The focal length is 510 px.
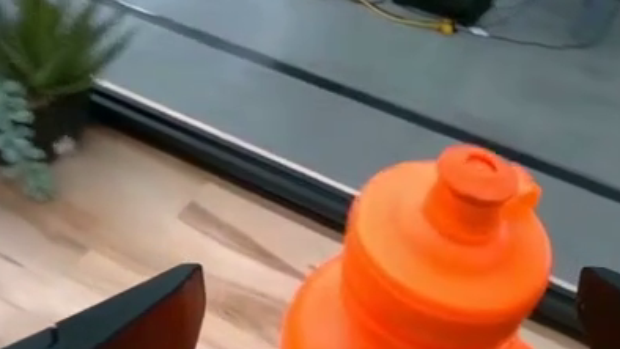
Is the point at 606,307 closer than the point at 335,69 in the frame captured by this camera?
Yes

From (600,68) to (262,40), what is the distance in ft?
5.521

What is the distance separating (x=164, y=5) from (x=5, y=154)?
237.9 centimetres

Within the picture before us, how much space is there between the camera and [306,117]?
1955 millimetres

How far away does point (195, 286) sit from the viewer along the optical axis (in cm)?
10.4

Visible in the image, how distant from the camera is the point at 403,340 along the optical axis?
111 mm

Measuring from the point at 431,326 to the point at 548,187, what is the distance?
1.875 meters

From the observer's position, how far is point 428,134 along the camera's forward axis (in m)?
1.954

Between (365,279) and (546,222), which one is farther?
(546,222)

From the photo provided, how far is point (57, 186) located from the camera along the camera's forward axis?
14.21 inches

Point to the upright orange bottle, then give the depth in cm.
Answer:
(416, 318), 10.4 cm

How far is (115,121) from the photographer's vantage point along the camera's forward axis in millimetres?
409

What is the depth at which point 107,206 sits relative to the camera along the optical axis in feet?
1.151

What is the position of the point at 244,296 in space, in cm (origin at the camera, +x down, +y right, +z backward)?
(7.4, -3.9, -30.8)

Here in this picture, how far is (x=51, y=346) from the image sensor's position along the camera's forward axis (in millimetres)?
70

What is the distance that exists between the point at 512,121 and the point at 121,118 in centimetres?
194.6

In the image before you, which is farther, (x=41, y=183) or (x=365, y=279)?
(x=41, y=183)

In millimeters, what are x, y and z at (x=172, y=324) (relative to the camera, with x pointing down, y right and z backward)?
(27, -24, -92)
